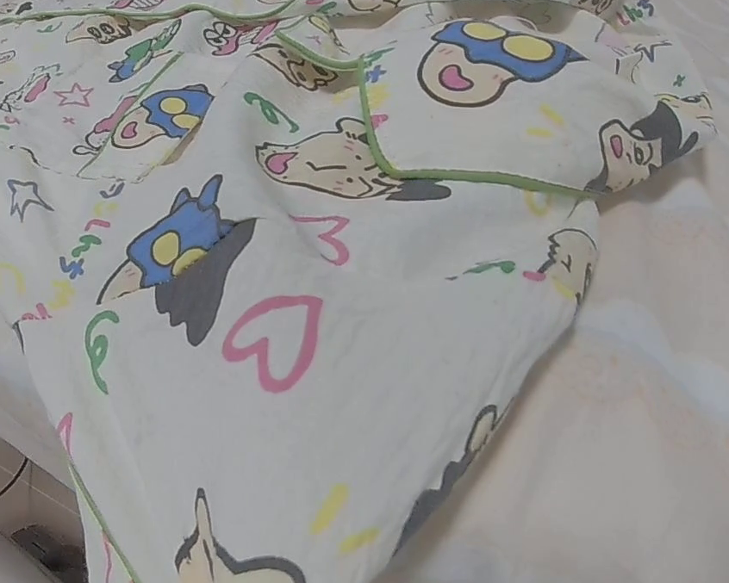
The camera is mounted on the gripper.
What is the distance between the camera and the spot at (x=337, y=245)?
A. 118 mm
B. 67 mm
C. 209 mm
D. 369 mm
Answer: A.
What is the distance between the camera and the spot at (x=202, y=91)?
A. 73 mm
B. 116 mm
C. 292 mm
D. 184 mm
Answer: D.
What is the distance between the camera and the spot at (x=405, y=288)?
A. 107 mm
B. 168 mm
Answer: A.
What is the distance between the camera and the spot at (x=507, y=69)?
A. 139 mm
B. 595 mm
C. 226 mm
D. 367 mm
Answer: A.
